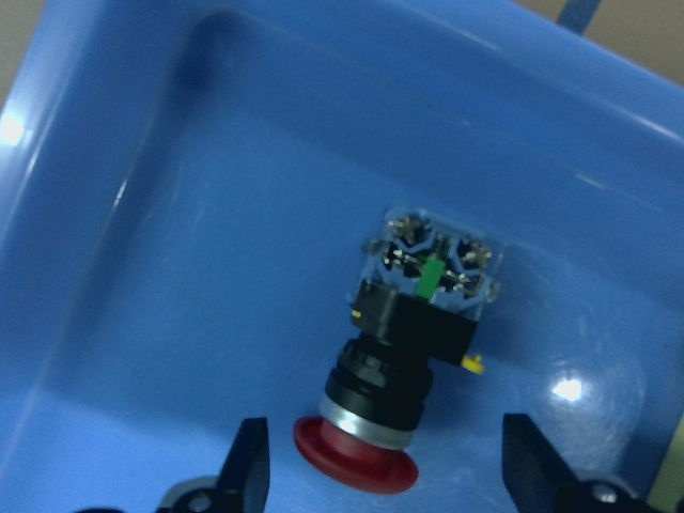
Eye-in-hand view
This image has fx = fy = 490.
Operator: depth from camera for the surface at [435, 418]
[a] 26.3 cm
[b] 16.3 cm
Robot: [b] 16.3 cm
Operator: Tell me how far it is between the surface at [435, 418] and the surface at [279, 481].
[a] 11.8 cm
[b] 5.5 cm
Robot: [b] 5.5 cm
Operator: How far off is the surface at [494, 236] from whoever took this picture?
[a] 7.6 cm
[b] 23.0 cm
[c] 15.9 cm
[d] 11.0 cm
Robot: [c] 15.9 cm
